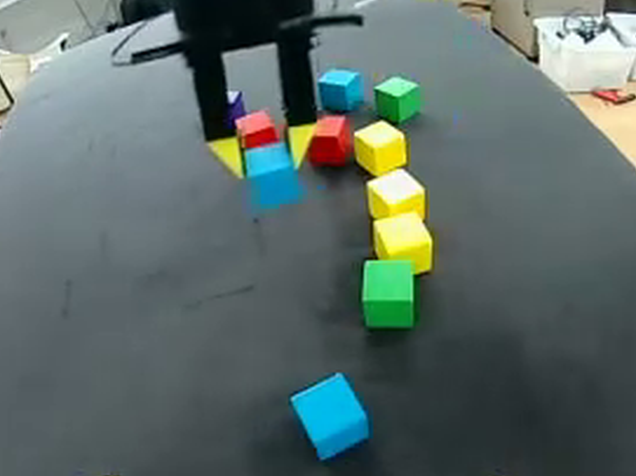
the blue cube at (329,409) width (real) (cm) ... 3.1
the blue cube at (329,409) distance from the yellow cube at (402,238) (cm) ... 12.2
